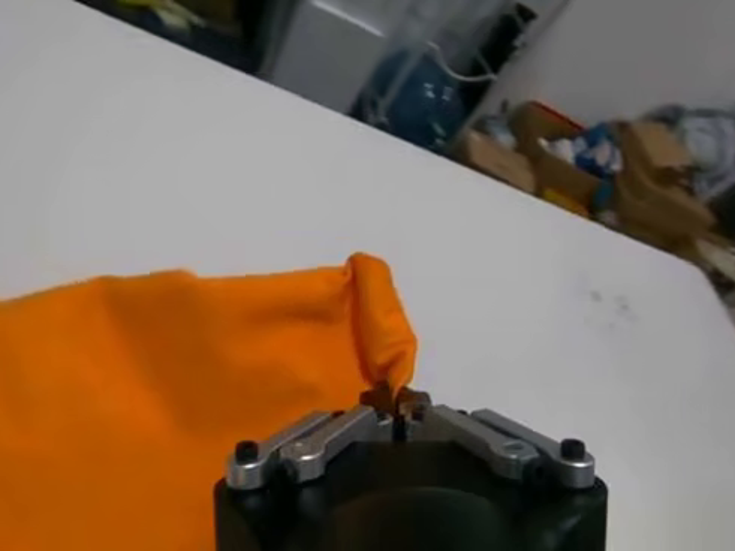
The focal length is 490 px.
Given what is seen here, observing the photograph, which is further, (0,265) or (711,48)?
(711,48)

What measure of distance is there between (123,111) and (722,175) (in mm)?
2606

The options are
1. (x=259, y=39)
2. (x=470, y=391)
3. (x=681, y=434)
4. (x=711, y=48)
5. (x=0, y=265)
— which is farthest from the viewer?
(x=711, y=48)

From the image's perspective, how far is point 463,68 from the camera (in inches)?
74.41

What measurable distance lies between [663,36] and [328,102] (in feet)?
4.66

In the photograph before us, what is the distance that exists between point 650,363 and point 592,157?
172.5cm

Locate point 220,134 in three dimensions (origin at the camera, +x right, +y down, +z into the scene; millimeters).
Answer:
(-129, -124, 434)

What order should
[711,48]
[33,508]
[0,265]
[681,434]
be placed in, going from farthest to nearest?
[711,48], [681,434], [0,265], [33,508]

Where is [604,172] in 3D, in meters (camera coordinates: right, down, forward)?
(1.003, -0.434, 2.078)

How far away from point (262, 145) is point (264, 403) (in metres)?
0.25

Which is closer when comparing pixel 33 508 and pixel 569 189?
pixel 33 508

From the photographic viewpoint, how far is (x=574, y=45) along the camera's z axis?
198.4 centimetres

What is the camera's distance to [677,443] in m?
0.52

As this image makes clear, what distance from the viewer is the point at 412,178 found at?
54.1cm

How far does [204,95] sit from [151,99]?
0.05m

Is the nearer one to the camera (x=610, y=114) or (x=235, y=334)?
(x=235, y=334)

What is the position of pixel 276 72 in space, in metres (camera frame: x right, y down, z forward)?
(-0.293, -0.649, 1.575)

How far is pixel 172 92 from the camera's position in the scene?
17.01 inches

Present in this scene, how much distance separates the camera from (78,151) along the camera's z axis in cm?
35.3

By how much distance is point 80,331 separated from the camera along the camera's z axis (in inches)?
11.01

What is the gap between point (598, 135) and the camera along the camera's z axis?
6.943ft

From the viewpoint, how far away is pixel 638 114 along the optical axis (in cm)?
226.9

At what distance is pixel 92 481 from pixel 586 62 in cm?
231.0
